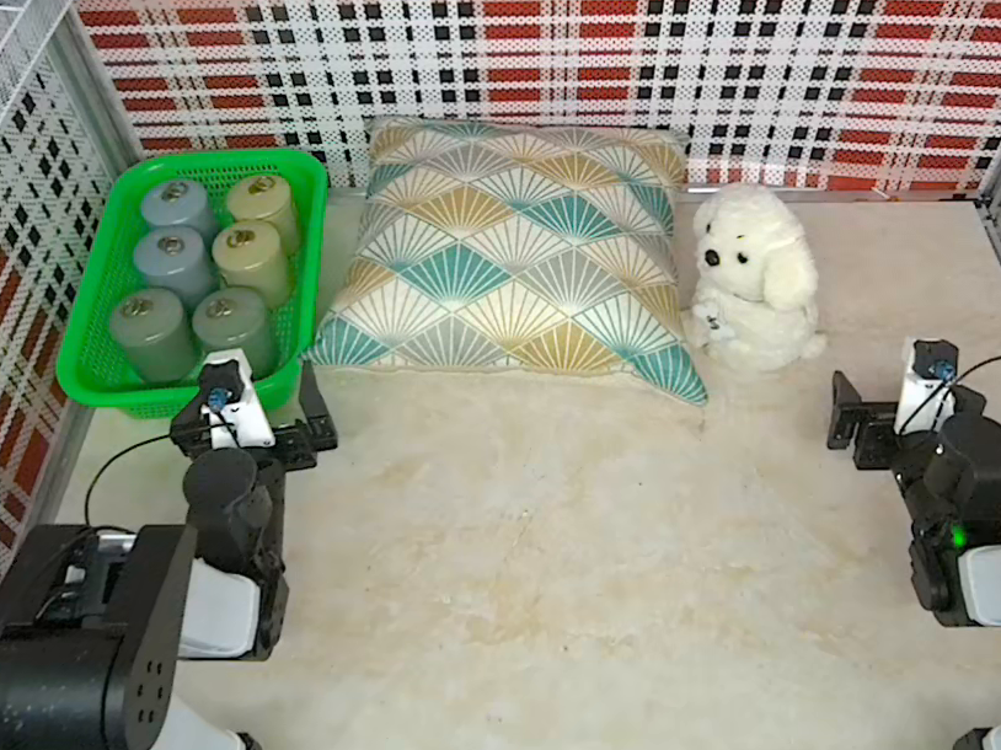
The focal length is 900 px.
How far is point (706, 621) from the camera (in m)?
0.875
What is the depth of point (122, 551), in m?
0.541
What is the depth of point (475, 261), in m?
0.955
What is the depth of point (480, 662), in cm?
85.3
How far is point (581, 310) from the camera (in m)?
0.935
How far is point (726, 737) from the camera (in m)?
0.817
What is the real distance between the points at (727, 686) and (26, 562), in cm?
60.9
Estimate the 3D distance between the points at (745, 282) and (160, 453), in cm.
58.1
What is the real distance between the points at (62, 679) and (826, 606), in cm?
68.6
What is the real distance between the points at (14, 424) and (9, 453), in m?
0.031
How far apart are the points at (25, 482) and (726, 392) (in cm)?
79.0
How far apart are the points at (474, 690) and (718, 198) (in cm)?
54.2
